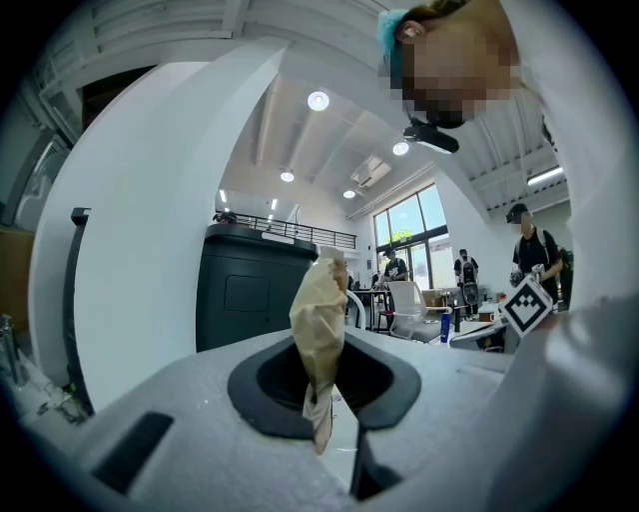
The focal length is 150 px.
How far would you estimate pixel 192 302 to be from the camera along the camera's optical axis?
13.22 inches

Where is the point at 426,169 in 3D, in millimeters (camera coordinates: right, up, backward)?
(3677, 2894, -4157)

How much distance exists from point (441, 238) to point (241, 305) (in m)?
5.860

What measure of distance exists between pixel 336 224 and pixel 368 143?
3.683 m

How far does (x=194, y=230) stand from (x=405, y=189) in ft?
21.544

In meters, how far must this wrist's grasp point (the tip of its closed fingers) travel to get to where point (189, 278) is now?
0.413

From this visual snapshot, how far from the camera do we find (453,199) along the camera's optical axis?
145.42 inches

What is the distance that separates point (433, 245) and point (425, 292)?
174.8 cm

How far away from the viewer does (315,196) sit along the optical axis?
6.531 m

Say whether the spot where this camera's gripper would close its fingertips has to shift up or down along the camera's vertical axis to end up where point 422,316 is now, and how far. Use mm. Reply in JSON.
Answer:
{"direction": "down", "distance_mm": 619}

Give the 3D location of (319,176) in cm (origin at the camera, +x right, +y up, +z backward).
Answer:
(-0.7, 332.4, -609.0)

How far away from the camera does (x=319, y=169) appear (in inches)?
227.50

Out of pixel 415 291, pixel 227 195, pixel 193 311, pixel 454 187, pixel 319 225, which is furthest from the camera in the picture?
pixel 319 225

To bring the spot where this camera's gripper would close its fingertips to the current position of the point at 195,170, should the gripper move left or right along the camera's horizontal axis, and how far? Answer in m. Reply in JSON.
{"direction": "left", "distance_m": 0.301}

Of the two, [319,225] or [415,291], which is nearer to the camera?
[415,291]

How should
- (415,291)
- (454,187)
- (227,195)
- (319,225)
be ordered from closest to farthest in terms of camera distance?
(415,291)
(454,187)
(227,195)
(319,225)

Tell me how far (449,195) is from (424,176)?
1.231 m

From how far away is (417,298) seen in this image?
145.4 centimetres

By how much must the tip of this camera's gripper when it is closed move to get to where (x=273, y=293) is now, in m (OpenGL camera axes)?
(-0.189, -0.101, -0.443)

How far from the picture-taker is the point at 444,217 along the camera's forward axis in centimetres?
400.5

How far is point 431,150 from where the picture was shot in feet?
4.565

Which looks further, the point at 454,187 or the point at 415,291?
the point at 454,187

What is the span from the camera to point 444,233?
13.627ft

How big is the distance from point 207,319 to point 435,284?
585.0cm

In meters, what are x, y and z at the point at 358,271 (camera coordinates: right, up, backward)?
(1.820, -0.853, -6.905)

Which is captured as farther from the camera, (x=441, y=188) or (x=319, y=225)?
(x=319, y=225)

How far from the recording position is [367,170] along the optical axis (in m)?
4.955
